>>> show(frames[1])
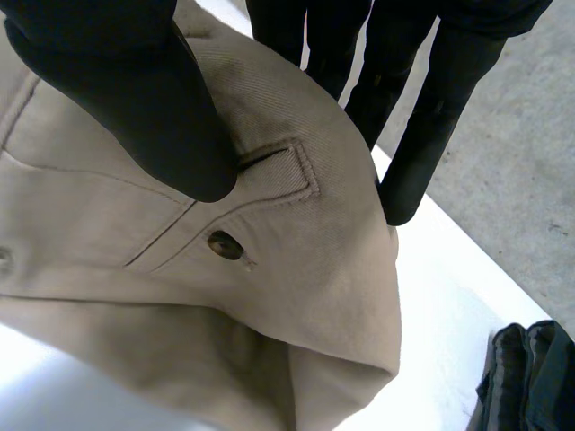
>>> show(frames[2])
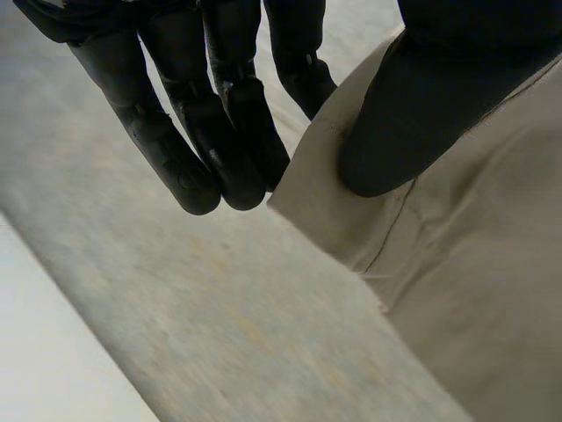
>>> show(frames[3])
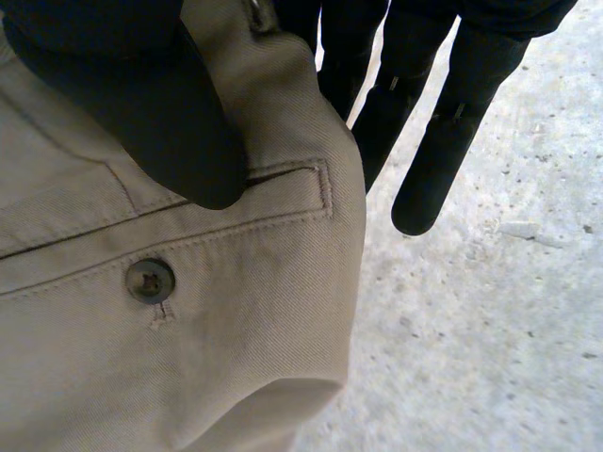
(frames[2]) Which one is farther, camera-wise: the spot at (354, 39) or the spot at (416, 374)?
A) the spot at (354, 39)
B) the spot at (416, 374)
A
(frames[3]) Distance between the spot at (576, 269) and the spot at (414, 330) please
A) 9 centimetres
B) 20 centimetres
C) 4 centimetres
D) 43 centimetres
B
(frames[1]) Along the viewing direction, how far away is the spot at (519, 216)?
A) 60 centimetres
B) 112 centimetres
A
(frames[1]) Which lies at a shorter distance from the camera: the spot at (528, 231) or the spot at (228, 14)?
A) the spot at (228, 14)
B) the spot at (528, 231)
B
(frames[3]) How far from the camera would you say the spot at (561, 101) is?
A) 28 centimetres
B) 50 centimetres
B
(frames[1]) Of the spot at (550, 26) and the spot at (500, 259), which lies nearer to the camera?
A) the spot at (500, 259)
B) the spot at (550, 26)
B
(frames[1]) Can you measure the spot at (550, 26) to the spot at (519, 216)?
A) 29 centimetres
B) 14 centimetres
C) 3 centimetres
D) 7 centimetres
A
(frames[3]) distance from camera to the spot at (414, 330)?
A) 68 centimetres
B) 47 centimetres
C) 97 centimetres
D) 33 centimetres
B
